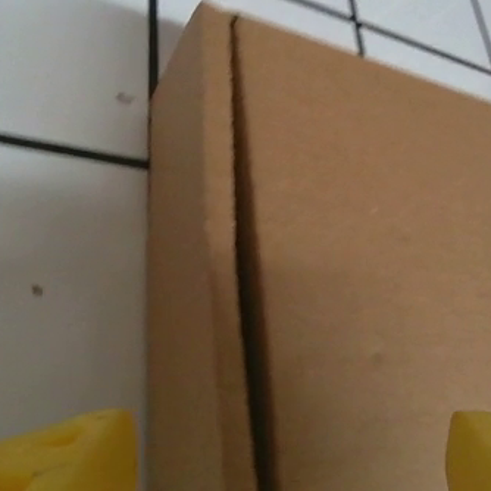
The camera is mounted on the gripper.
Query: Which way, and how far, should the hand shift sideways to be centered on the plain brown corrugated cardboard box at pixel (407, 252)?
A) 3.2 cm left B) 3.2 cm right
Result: B)
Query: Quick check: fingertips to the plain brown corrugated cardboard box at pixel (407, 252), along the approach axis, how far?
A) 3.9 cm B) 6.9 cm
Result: B)
